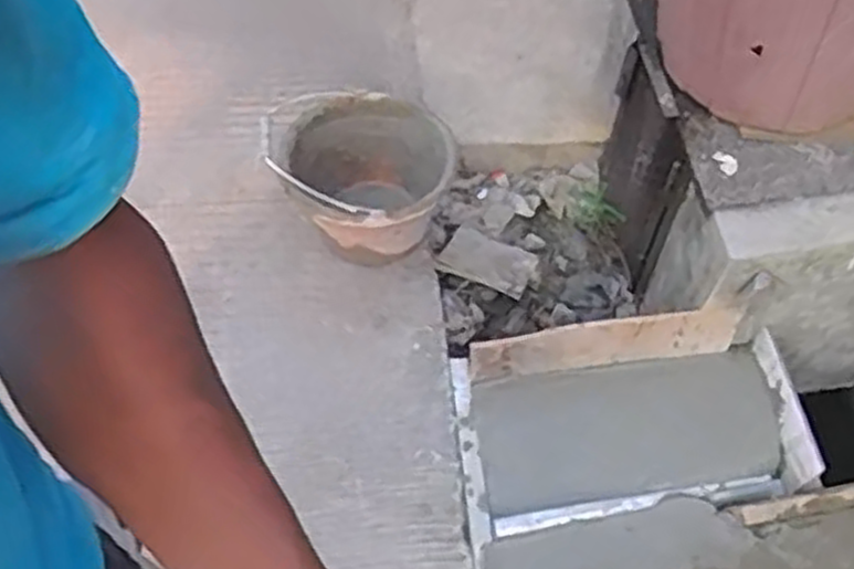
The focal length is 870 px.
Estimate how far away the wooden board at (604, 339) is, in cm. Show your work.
Edges: (467, 363), (739, 325)
Physical span ≈ 41.5 cm
Apparent span = √((739 - 467)² + (363 - 325)²) = 275 px
Distance from the camera = focal length × physical span / apparent span = 870 × 41.5 / 275 = 131.3 cm
